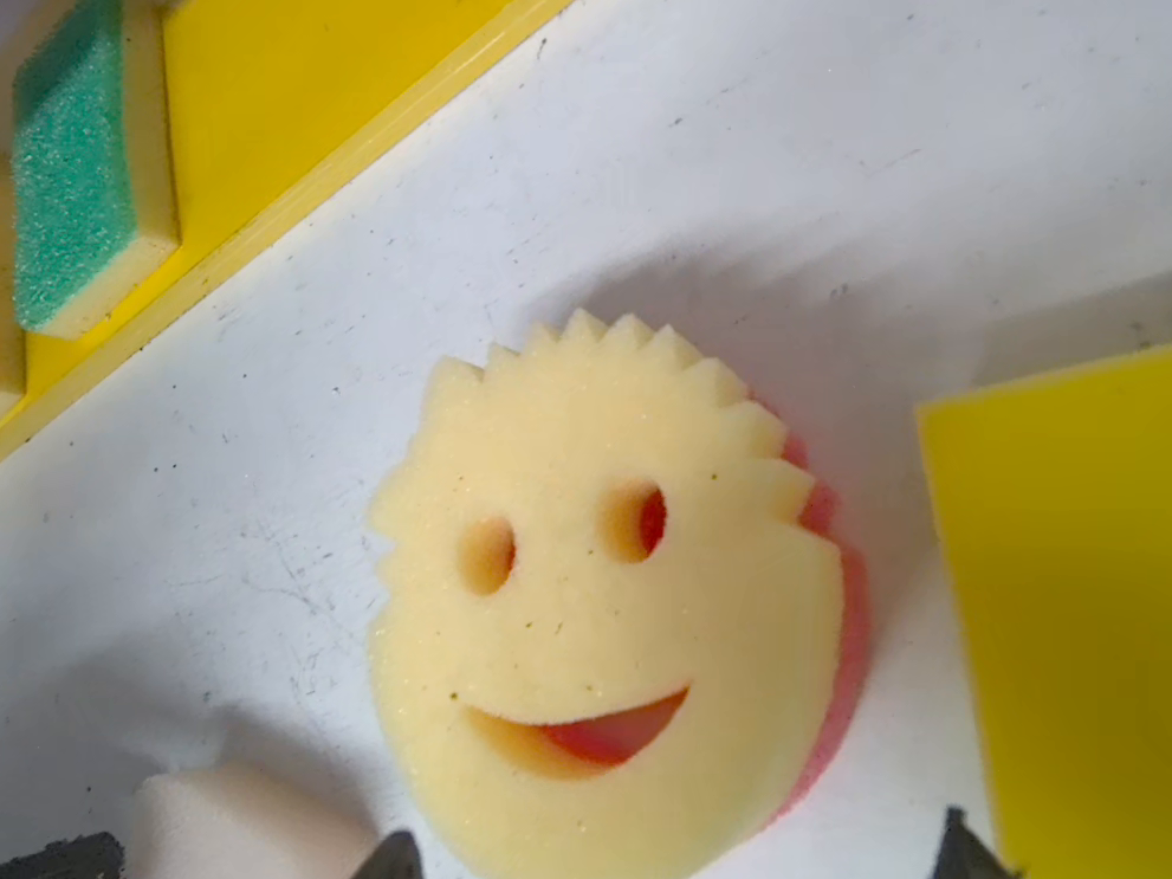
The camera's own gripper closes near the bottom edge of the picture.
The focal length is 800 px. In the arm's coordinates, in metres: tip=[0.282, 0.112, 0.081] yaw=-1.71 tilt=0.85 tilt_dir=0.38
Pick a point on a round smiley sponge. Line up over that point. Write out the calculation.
Round smiley sponge: pixel (602, 622)
Going straight down, the gripper lands at: (794, 802)
Offset right in the picture ≈ -0.033 m
Offset up in the picture ≈ 0.027 m
Picture right, in the arm's axes = (cos(yaw), sin(yaw)) = (cos(-1.71), sin(-1.71)) = (-0.139, -0.990)
Picture up, in the arm's axes = (-sin(yaw), cos(yaw)) = (0.990, -0.139)
Move = offset right × picture right + offset up × picture up = -0.033 × (-0.139, -0.990) + 0.027 × (0.990, -0.139) = (0.031, 0.029) m
New position = tip + move = (0.282, 0.112) + (0.031, 0.029) = (0.313, 0.141) m
Length of the move = √(0.031² + 0.029²) = 0.042 m
Lined up to begin with (within 0.02 m)? 0.042 ≥ 0.02, so no
